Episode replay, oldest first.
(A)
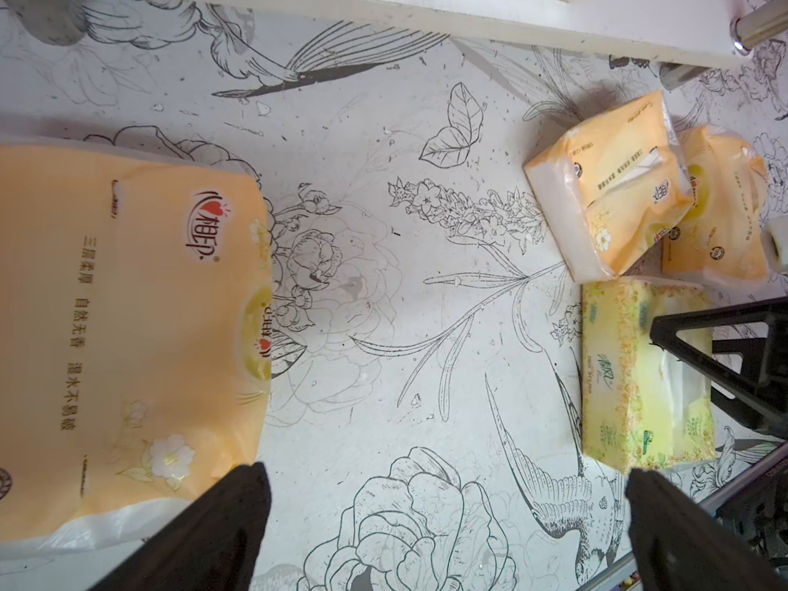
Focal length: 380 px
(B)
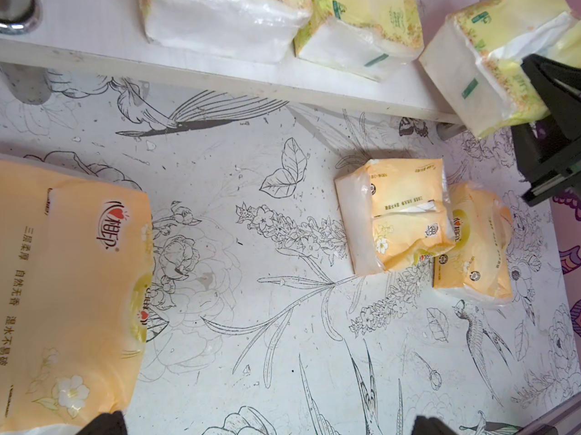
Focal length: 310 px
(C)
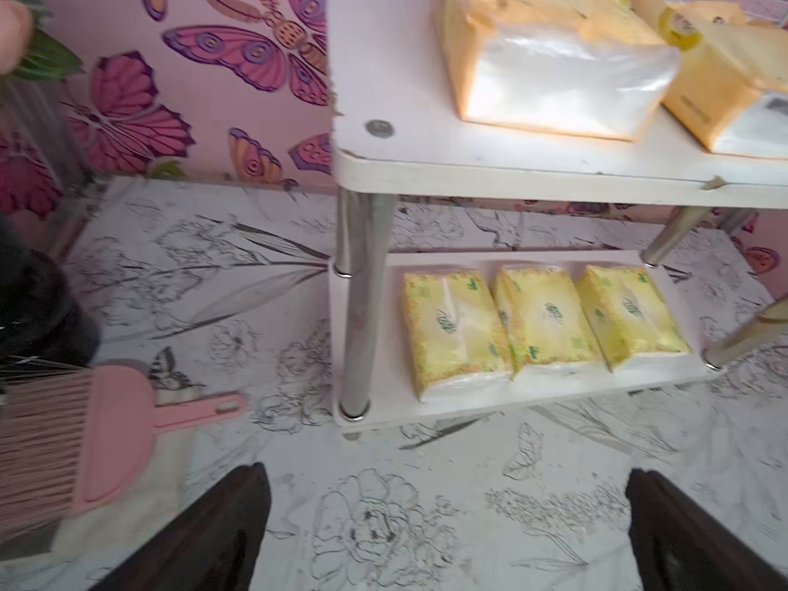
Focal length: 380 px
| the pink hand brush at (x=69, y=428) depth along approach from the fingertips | 18.5 centimeters. |
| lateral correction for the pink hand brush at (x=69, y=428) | Left. |
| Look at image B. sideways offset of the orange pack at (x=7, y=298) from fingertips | Left 12.6 centimeters. |
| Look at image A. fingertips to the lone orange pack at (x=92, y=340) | 13.6 centimeters. |
